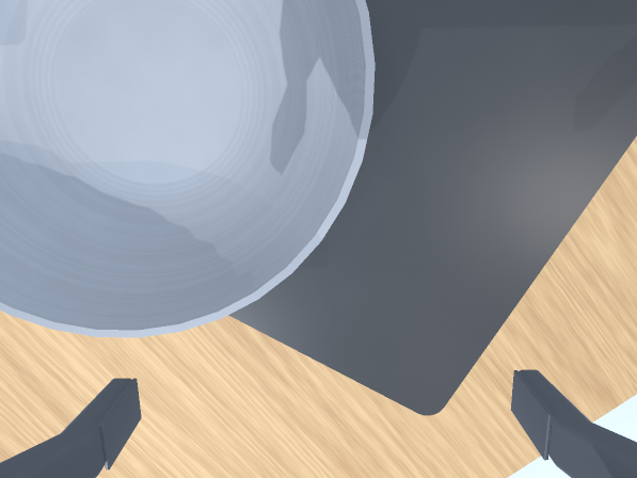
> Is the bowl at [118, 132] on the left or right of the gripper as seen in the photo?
left
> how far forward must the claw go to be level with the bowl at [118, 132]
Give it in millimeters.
83
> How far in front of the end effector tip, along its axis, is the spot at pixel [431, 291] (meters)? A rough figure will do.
0.09
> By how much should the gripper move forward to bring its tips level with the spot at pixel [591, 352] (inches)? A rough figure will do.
4
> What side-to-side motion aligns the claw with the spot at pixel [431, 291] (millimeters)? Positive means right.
51
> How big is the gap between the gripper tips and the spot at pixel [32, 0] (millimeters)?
186
